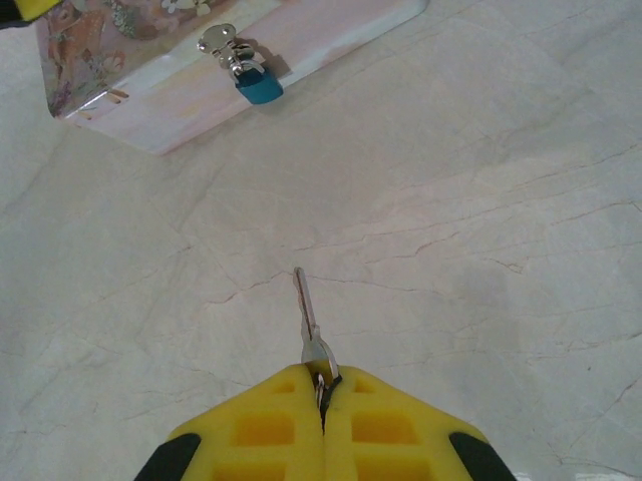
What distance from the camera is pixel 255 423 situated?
2.82 inches

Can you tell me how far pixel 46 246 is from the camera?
364 millimetres

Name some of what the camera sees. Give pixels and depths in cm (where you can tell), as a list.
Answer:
- key (308, 319)
- silvery hasp (219, 42): 21.9 cm
- pale marbled table (482, 200): 22.9 cm
- pink tin box (321, 41): 25.1 cm
- blue padlock (259, 87): 25.5 cm

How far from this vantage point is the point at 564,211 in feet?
0.698

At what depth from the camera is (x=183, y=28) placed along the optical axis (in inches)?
8.44

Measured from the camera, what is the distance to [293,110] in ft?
0.924

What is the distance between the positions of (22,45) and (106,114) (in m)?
0.268

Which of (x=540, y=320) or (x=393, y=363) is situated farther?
(x=393, y=363)

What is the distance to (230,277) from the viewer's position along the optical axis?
28.7 centimetres

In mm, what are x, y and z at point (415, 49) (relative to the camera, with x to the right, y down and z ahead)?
(64, -124, 253)

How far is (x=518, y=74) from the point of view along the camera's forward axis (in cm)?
22.9

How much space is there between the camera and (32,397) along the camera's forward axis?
35.0 cm

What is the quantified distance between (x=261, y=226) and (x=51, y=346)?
0.232m

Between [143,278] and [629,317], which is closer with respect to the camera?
[629,317]

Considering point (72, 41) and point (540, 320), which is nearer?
point (540, 320)

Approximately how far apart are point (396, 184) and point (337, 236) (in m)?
0.050

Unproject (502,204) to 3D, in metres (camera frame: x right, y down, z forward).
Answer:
(0.106, -0.021, 0.225)

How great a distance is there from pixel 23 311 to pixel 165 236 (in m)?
0.178
